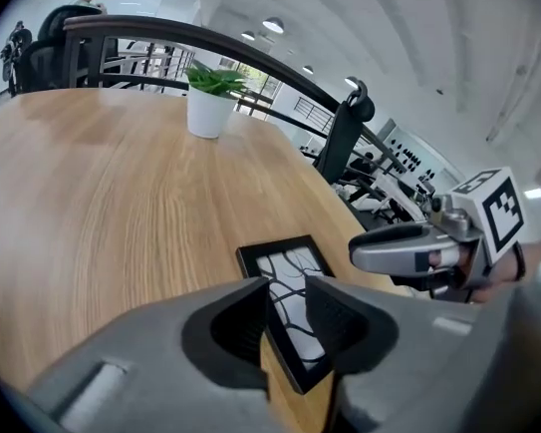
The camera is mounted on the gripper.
**Measure how far the surface at [413, 237] and the surface at [251, 175] are from each other.
(A) 26.8 cm
(B) 12.4 cm**
(A) 26.8 cm

**If I'm looking through this camera, how far away is the surface at [278, 290]?
(A) 7.4 cm
(B) 15.2 cm**
(B) 15.2 cm

**How far apart, point to point, are the surface at [402, 99] and the surface at [278, 290]?
(A) 2796.9 cm
(B) 5773.8 cm
(C) 656.3 cm
(D) 1354.8 cm**
(C) 656.3 cm

**Determine whether the surface at [251, 175] is positioned at a distance of less than 12 cm from the camera.
(A) No
(B) Yes**
(A) No

**Which has the larger depth value, the surface at [415, 210] or the surface at [268, 232]?
(A) the surface at [268, 232]
(B) the surface at [415, 210]**
(B) the surface at [415, 210]

**For the surface at [413, 237] and the surface at [402, 99], which is farther from the camera?
(A) the surface at [402, 99]
(B) the surface at [413, 237]**
(A) the surface at [402, 99]

**How far off is the surface at [207, 255] from whoever took this picture?
(A) 35.7 cm
(B) 15.4 cm
(C) 10.1 cm
(D) 23.5 cm**
(B) 15.4 cm

